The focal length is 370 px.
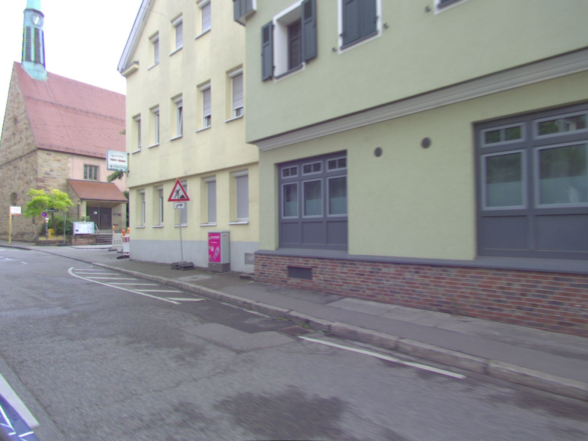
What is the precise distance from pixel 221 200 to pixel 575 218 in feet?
29.1

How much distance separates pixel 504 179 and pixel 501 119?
0.91 m

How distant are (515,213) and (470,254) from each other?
0.84 metres

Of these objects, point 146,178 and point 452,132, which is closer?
point 452,132

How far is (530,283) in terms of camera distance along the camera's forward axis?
507cm

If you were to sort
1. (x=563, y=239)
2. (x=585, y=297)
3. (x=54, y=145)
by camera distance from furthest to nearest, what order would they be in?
1. (x=54, y=145)
2. (x=563, y=239)
3. (x=585, y=297)

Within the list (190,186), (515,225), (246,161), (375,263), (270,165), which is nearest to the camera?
(515,225)

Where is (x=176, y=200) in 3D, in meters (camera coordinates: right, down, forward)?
(-3.88, -0.65, 12.00)

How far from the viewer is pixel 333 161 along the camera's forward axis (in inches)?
319

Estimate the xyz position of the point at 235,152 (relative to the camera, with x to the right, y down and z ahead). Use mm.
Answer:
(-1736, -1945, 10750)

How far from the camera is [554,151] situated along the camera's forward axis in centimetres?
531

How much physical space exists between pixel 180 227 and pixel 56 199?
23.8m

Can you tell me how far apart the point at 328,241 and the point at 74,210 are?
36229mm

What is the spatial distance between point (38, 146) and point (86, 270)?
2877cm

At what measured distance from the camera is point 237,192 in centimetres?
1133

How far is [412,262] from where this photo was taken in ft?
20.4

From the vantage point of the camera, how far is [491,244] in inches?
222

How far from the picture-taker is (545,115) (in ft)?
16.8

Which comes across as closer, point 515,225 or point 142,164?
point 515,225

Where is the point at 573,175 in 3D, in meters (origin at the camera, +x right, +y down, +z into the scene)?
(3.86, -0.61, 5.14)

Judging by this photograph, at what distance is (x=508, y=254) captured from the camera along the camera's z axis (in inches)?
214

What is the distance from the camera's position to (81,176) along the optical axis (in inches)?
1509

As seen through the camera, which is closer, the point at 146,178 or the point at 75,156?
the point at 146,178
